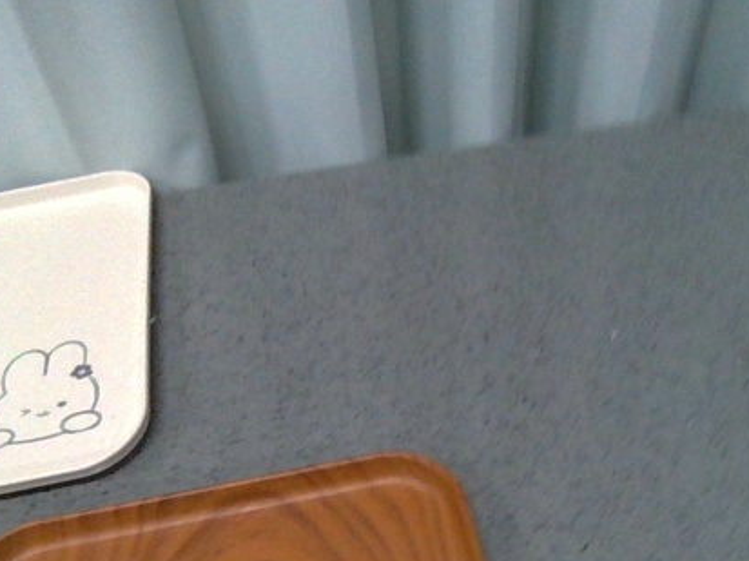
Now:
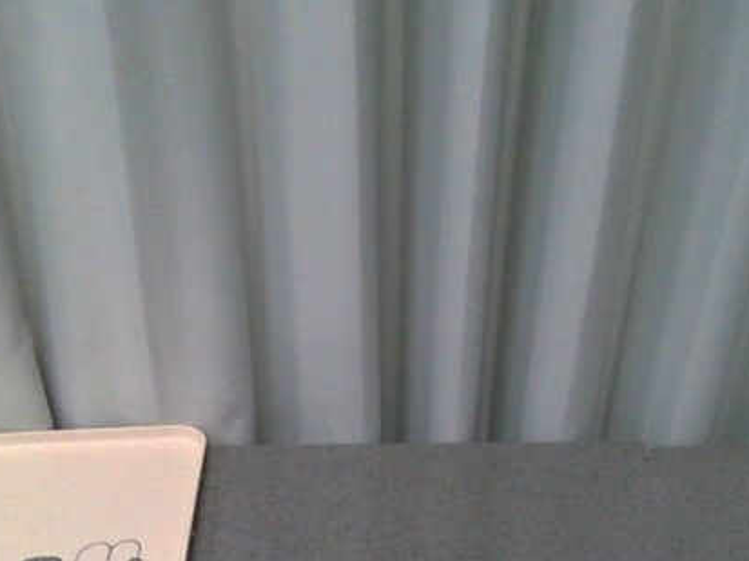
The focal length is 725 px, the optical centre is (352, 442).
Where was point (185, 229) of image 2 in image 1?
out of view
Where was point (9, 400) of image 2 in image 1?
out of view
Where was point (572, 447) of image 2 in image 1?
[649, 128]
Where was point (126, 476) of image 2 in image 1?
[53, 253]
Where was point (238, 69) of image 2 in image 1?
out of view
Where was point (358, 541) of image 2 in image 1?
[379, 300]
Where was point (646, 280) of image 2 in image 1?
out of view
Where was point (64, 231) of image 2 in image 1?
out of view
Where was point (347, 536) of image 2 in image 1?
[363, 294]
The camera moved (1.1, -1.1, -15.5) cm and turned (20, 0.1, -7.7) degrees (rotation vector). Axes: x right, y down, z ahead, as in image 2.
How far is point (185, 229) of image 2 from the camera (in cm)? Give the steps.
Match in image 1: out of view, so can't triangulate
Depth by eye ~ 59.7 cm
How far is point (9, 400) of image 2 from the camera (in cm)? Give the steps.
Match in image 1: out of view, so can't triangulate
Depth by eye ~ 67.1 cm
